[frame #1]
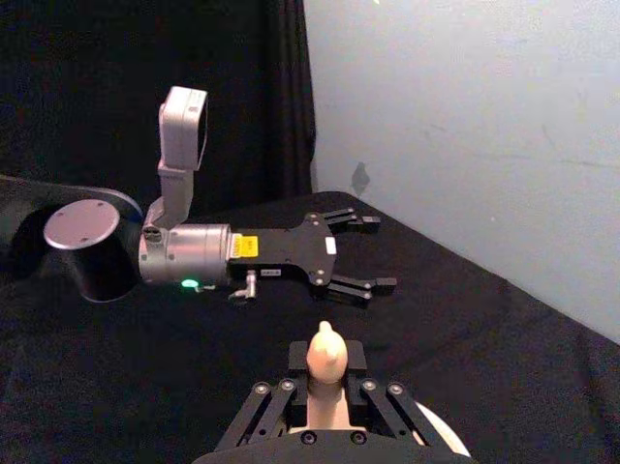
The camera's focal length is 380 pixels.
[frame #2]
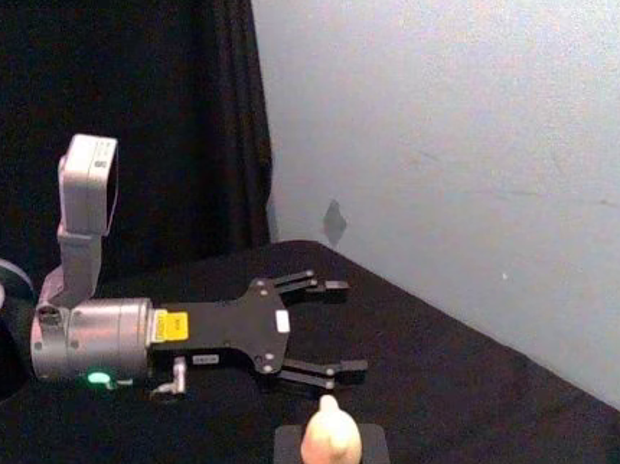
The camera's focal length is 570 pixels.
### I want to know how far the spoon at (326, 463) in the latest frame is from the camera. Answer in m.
0.137 m

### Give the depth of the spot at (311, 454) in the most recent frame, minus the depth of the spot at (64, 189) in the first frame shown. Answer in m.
-0.204 m

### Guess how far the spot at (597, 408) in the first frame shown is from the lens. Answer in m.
0.337 m

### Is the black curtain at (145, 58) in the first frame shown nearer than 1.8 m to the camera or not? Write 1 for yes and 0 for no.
1

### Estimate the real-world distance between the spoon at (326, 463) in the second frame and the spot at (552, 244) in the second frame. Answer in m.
0.454 m

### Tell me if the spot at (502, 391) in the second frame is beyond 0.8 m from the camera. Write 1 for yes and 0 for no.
0

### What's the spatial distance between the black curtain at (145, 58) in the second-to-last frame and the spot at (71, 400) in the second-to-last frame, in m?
0.682 m

